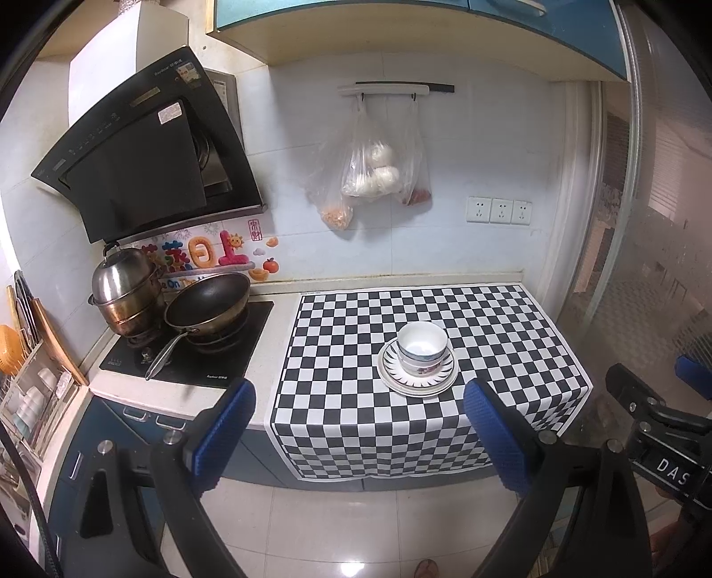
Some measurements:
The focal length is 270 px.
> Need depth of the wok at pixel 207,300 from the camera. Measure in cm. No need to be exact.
Approximately 87 centimeters.
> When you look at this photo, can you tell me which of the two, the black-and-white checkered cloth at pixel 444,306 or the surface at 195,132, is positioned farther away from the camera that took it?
Probably the black-and-white checkered cloth at pixel 444,306.
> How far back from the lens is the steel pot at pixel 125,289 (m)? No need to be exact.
0.68 meters, roughly.
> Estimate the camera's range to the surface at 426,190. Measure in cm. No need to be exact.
Close to 77 centimeters.
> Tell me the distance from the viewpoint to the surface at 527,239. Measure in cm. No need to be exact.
About 87 centimeters from the camera.
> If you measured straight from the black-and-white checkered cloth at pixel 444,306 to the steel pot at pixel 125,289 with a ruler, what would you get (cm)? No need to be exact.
It comes to 110 centimeters.
